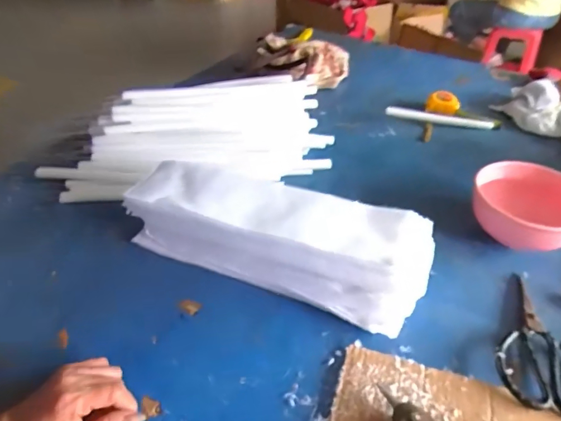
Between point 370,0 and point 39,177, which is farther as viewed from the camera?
point 370,0

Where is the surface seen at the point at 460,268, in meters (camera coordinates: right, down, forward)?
(0.243, 0.079, 0.539)

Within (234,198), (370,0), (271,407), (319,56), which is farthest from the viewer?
(370,0)

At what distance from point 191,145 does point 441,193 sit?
0.444m

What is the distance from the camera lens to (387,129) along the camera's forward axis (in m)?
0.840

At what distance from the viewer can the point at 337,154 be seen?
0.737 metres

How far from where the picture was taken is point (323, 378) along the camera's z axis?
42.0 cm

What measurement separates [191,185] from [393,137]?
0.462m

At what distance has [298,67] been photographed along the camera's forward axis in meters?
0.978

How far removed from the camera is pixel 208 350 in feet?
1.460

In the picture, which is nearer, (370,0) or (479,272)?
(479,272)

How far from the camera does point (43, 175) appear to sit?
0.673m

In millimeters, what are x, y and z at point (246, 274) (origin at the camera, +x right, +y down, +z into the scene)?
(-43, 82, 518)

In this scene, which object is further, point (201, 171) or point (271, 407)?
point (201, 171)

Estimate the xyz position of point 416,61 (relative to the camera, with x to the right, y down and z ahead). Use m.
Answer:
(0.385, -0.421, 1.134)

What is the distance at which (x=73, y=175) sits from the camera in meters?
0.665

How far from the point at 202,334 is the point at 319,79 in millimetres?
725

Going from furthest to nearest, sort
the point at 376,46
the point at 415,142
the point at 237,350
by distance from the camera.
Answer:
the point at 376,46 → the point at 415,142 → the point at 237,350

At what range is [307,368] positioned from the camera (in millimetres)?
430

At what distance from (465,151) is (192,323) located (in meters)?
0.614

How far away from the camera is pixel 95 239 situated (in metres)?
0.582

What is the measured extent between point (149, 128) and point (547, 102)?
2.634 feet

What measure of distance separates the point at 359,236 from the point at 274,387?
180 millimetres
